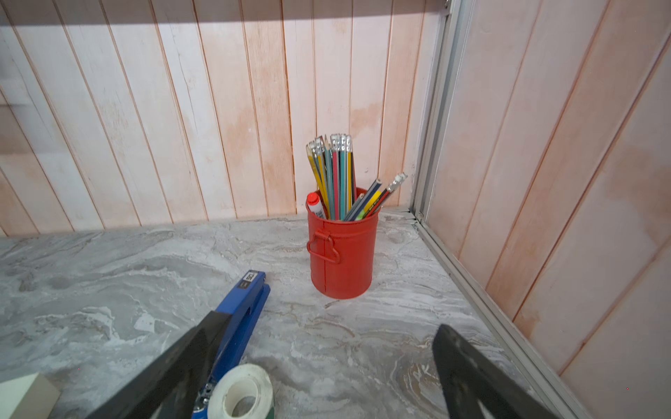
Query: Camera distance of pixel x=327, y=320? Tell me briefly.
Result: The distance from the camera to pixel x=327, y=320 is 29.7cm.
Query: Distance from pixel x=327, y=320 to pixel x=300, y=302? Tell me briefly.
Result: A string stretched from pixel x=300, y=302 to pixel x=327, y=320 would measure 4.4cm.
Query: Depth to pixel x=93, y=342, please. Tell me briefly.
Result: In camera coordinates, pixel x=93, y=342 has a depth of 28.3cm.
